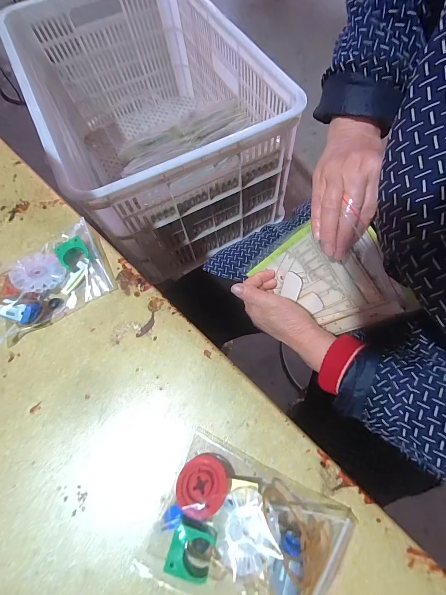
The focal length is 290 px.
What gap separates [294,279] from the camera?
1.273 ft

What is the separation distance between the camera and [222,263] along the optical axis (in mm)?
475

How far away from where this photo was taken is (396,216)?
0.626 feet

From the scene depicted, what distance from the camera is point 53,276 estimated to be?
0.848ft

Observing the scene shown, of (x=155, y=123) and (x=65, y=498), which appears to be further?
(x=155, y=123)

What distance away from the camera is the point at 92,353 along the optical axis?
0.25 meters

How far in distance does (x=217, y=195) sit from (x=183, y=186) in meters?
0.09

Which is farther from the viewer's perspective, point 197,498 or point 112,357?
point 112,357

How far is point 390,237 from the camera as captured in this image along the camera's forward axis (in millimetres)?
193

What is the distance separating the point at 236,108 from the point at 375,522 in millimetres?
714

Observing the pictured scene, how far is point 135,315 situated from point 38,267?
0.10 metres

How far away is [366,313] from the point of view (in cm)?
32.1

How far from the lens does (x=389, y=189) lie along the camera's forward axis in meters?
0.20

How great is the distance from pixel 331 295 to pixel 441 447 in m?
0.18

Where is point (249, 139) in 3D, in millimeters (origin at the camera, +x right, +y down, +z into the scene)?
(45, -259, 453)

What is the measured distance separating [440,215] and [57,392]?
296 millimetres

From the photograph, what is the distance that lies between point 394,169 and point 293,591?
26.8 cm

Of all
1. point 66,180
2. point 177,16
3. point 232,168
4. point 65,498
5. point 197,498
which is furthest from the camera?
point 177,16

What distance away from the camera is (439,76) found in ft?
0.55

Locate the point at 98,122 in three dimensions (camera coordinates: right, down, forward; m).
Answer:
(-0.381, -0.546, 0.893)

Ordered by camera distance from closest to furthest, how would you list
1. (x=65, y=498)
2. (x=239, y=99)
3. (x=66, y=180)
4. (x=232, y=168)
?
(x=65, y=498)
(x=66, y=180)
(x=232, y=168)
(x=239, y=99)

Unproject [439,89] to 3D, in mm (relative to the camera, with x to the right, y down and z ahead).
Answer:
(140, -135, 169)

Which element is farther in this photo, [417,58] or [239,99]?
[239,99]
